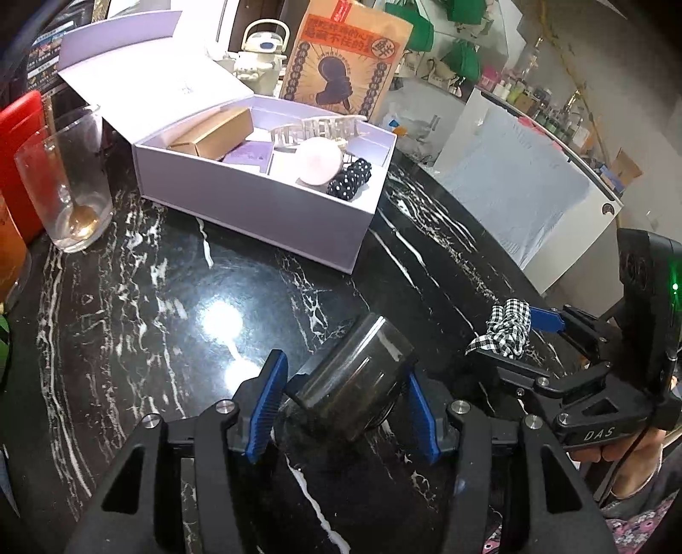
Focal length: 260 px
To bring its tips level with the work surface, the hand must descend 1.1 inches.
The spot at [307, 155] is 1.4 inches above the work surface.
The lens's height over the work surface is 5.8 inches.
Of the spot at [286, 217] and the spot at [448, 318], the spot at [448, 318] is lower.
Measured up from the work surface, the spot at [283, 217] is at 1.2 inches.
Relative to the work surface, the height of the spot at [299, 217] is 1.4 inches.
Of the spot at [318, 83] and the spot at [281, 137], the spot at [281, 137] is lower.
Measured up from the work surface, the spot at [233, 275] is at 0.0 inches.
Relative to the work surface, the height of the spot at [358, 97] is 3.2 inches.
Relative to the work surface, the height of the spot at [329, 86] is 3.5 inches.
